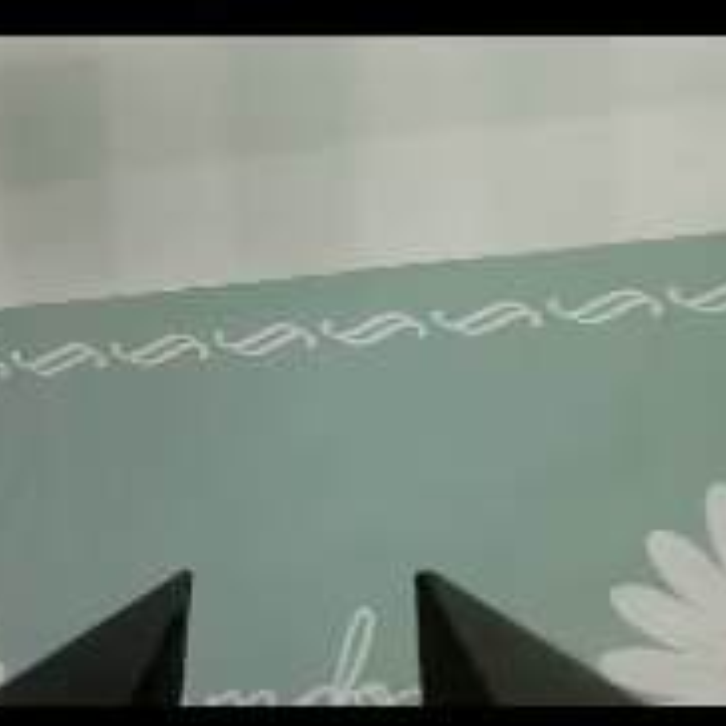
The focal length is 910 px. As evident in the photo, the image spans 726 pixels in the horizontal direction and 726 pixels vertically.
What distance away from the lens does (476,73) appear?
0.296m

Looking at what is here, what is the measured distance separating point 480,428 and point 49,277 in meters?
0.152

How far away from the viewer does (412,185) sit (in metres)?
0.296

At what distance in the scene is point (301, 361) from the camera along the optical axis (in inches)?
11.68

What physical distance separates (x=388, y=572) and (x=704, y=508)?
3.85 inches

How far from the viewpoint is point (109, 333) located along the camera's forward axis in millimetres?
303

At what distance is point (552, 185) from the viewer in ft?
0.959

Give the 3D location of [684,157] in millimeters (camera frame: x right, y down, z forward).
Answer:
(96, -62, 289)

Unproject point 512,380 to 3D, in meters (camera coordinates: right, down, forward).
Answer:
(0.047, 0.006, 0.290)

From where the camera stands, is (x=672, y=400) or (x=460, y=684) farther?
(x=672, y=400)

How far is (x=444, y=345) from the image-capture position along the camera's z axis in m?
0.293

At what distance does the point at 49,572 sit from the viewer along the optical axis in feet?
0.988

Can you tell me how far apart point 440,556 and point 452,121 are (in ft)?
0.450

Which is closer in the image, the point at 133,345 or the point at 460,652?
the point at 460,652

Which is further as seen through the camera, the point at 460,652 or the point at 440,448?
the point at 440,448

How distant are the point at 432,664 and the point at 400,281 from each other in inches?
5.68

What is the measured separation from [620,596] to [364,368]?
4.17 inches

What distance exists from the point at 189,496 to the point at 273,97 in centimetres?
13.3

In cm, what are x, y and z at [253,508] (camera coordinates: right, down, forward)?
(-3.6, 4.8, 29.6)

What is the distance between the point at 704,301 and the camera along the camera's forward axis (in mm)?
287

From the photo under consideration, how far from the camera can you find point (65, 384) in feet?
0.994
